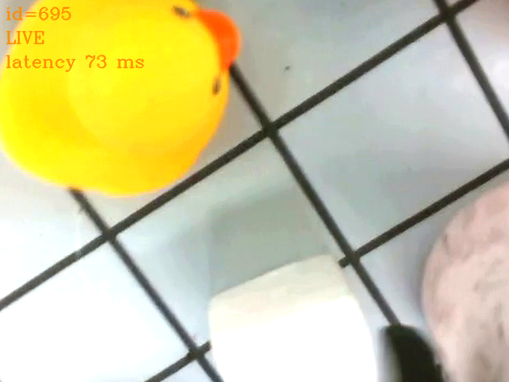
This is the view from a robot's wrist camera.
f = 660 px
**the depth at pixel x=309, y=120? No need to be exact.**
It's roughly 17 cm from the lens.

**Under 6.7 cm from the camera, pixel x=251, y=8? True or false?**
false

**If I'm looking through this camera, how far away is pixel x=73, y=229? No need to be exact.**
Estimated at 17 cm.

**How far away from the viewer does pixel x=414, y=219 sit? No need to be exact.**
Maybe 18 cm.

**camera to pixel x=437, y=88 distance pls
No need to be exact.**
It's about 17 cm away.

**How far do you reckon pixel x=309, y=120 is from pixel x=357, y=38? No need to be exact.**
Approximately 2 cm.

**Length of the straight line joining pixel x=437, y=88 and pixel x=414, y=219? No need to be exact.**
Straight line: 3 cm.

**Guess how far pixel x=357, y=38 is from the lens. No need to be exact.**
Depth: 16 cm.

